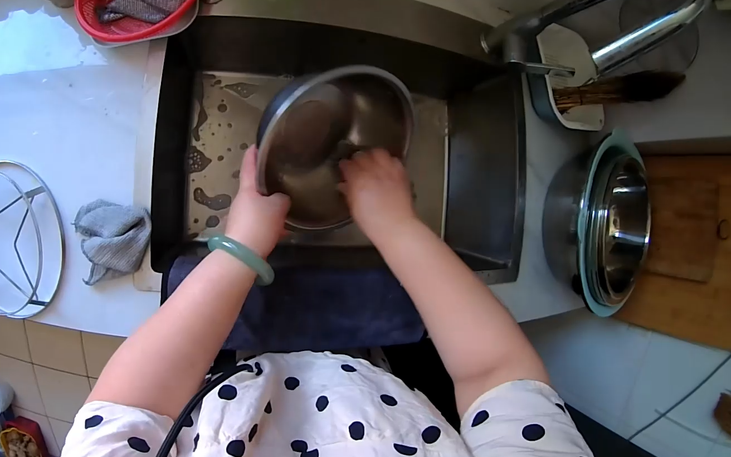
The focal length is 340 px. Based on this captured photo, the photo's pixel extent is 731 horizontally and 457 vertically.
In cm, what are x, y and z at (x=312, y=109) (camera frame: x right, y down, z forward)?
(-6.8, -16.0, 43.7)

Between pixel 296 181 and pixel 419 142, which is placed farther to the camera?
pixel 419 142

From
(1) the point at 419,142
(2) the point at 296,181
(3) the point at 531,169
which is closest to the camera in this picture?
(2) the point at 296,181

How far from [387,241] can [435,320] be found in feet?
0.33

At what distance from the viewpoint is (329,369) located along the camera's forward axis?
33.4cm

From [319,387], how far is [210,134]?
18.65 inches

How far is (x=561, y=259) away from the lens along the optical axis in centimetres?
53.2

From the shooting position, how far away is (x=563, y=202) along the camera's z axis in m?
0.49

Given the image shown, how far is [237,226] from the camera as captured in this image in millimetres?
313

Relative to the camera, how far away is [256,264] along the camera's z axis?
0.31m

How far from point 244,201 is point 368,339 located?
0.25 meters

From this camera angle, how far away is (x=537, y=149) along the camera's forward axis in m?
0.55

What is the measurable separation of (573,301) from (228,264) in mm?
599

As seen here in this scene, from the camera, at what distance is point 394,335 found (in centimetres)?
47.2

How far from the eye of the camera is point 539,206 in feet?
1.83

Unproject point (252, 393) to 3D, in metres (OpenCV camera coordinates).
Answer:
(-0.089, 0.141, 0.253)

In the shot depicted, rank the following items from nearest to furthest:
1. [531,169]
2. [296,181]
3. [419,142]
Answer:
1. [296,181]
2. [531,169]
3. [419,142]

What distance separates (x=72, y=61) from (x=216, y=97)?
0.964 ft

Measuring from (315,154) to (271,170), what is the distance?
10.1 cm

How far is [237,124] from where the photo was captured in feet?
1.89

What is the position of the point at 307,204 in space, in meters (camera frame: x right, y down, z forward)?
(-0.079, -0.032, 0.464)
